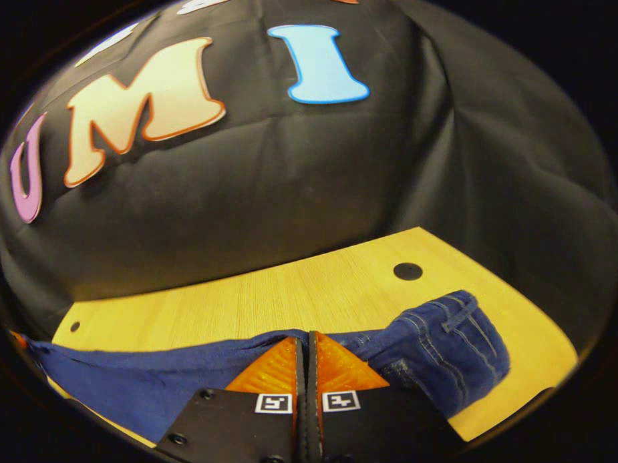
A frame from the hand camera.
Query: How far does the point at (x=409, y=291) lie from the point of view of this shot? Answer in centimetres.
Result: 26.1 centimetres
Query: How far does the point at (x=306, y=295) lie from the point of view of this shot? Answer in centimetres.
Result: 29.8 centimetres
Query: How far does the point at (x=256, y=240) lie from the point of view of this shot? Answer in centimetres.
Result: 42.3 centimetres
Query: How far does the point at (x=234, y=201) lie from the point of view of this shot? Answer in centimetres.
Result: 38.3 centimetres
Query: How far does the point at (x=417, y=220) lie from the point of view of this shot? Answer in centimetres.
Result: 52.3 centimetres
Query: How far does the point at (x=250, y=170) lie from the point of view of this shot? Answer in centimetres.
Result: 36.8 centimetres
